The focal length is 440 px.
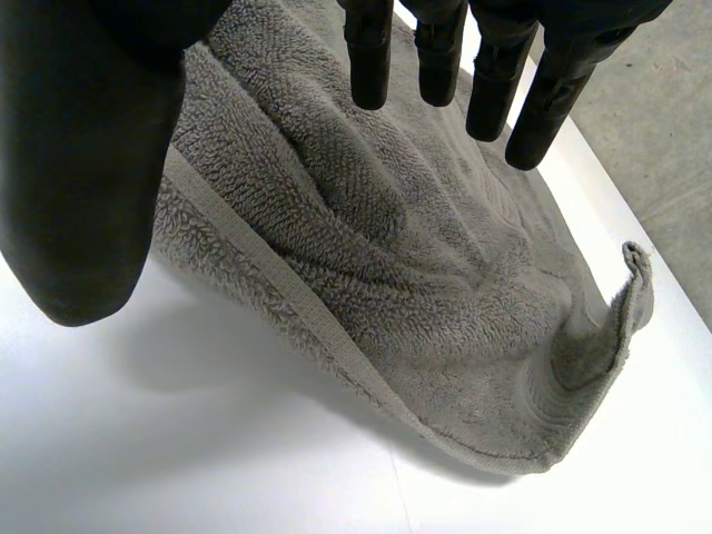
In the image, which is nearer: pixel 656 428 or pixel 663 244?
pixel 656 428

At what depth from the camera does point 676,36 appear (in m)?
0.593

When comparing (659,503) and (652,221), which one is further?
(652,221)

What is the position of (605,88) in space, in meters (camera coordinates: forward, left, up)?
(0.660, -0.385, 0.266)

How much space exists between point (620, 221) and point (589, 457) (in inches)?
14.51

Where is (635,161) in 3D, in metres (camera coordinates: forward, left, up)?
(0.615, -0.402, 0.144)

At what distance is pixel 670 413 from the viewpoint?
0.360m

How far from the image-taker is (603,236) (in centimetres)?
47.8

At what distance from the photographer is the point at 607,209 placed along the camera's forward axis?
0.541 m

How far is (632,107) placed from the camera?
62.6 centimetres

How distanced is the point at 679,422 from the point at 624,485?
0.389 feet

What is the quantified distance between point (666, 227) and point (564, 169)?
0.183 metres

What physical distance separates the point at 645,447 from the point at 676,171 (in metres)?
0.420

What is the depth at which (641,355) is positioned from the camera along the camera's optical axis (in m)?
0.386

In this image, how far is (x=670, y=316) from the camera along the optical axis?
1.554 ft

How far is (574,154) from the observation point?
0.587 meters

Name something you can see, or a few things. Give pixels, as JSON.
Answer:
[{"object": "towel", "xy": [389, 256]}]
